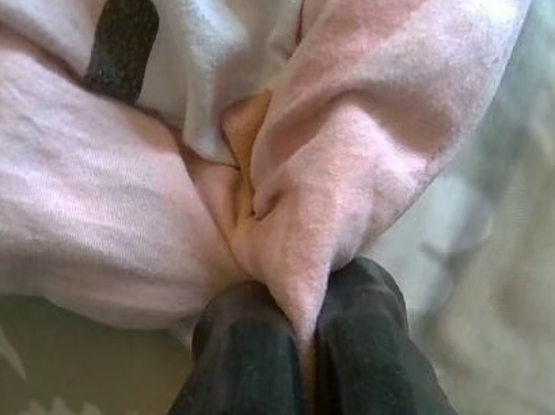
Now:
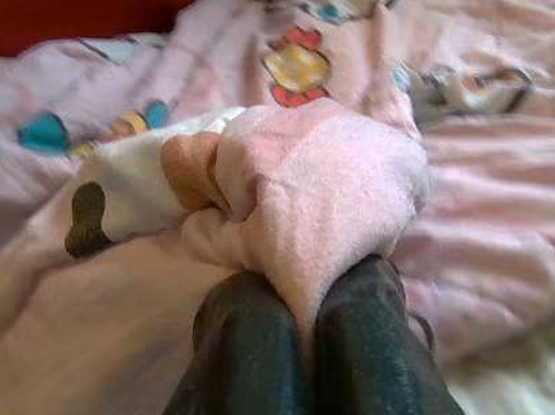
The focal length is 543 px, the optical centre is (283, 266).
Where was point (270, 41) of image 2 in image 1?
out of view
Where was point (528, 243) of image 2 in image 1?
out of view
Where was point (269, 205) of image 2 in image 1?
moved
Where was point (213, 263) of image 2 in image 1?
moved
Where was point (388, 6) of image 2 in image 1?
out of view
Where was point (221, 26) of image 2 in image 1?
out of view
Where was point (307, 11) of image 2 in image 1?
out of view
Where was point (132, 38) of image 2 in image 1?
out of view
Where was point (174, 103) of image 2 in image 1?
out of view
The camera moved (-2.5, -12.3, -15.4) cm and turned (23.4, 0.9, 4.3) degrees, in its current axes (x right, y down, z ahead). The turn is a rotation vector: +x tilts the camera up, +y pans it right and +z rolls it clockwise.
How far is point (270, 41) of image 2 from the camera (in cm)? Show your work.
Match in image 1: out of view, so can't triangulate
Depth ~ 57.6 cm
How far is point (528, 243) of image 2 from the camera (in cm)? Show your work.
Match in image 1: out of view, so can't triangulate
Depth ~ 32.7 cm
